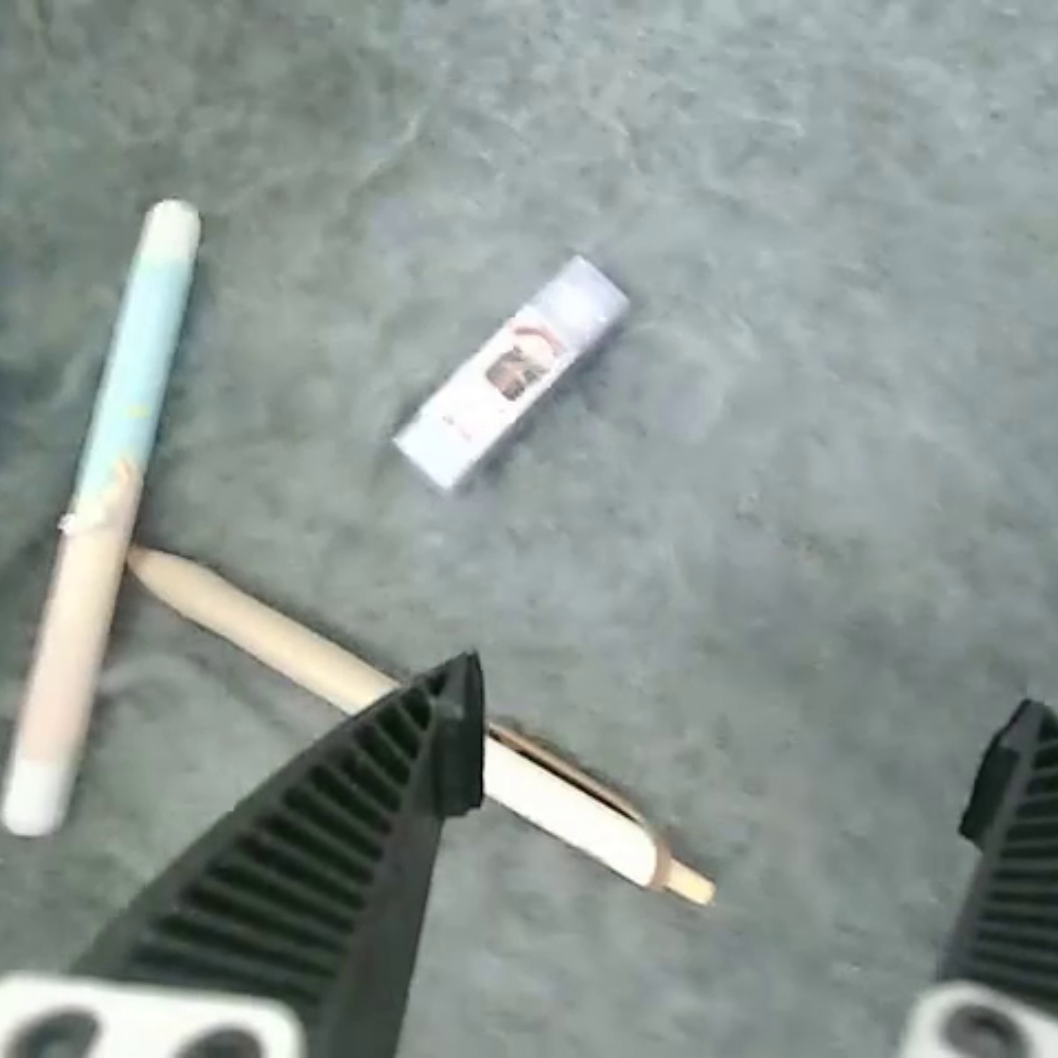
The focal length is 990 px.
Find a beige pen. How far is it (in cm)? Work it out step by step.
Position in the image: (49, 739)
Edges: (27, 834), (173, 200)
Span in the image = √((173 − 27)² + (834 − 200)²) = 651 px
Real span ≈ 14.5 cm
Depth = focal length × real span / span in the image = 990 × 14.5 / 651 = 22.1 cm
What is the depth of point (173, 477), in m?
0.229
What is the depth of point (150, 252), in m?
0.232
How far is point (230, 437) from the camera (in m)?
0.231
